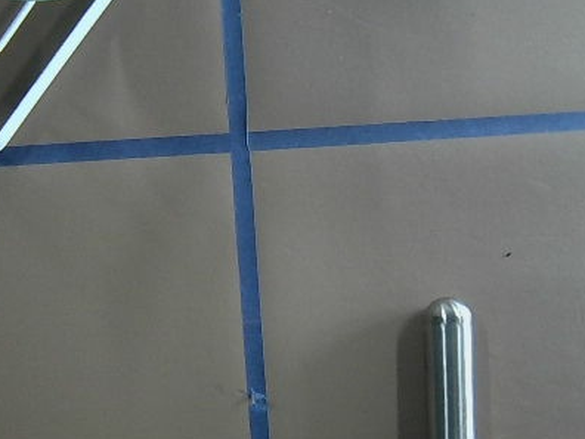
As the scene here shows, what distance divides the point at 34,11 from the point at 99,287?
141mm

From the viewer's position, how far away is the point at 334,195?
35.6 centimetres

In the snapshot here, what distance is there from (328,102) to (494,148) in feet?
0.291

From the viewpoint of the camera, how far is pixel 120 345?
0.346 m

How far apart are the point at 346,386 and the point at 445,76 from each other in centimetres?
16.8

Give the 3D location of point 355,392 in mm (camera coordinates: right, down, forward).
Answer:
(33, 90, 354)

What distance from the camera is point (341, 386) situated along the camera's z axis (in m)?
0.353

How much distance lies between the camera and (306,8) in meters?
0.357

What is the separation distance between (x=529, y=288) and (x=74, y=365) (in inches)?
9.42

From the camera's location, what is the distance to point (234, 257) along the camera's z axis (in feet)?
1.154

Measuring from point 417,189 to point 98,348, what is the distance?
7.21 inches

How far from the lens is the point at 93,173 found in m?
0.347

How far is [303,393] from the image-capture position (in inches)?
13.86

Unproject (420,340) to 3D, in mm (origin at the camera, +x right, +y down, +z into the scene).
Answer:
(67, 63, 357)

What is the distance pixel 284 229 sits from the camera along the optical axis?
13.93 inches

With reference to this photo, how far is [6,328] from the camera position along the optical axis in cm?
34.2

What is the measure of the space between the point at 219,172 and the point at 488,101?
0.143 meters

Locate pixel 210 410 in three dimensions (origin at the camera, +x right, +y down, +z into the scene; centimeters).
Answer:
(-4.2, 9.9, 34.9)
